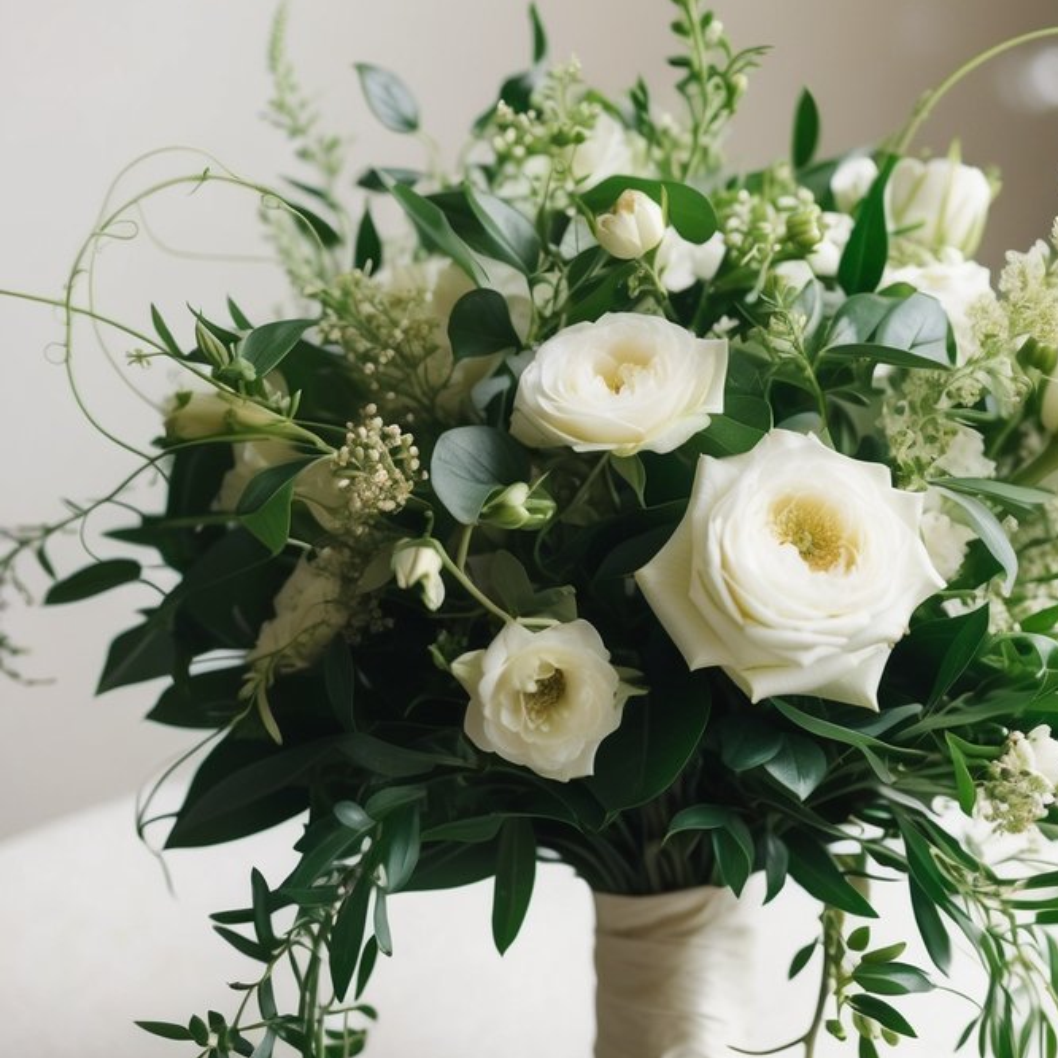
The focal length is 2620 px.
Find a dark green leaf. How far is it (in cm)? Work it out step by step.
Location: (512, 879)
Endpoints: (504, 950), (520, 817)
Size in pixels = √((520 − 504)² + (950 − 817)²) = 134 px
Physical size ≈ 3.8 cm
Distance = focal length × physical size / size in pixels = 2620 × 3.8 / 134 = 74.3 cm
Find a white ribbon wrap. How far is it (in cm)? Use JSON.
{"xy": [672, 1001], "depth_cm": 80.0}
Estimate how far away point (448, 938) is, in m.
1.076
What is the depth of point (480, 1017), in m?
1.002
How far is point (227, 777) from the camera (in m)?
0.773
